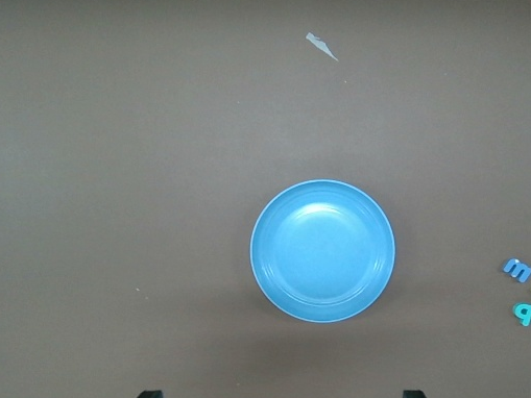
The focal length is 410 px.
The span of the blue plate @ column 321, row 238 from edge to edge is 19.5 centimetres.
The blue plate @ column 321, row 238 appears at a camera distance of 56.4 centimetres.
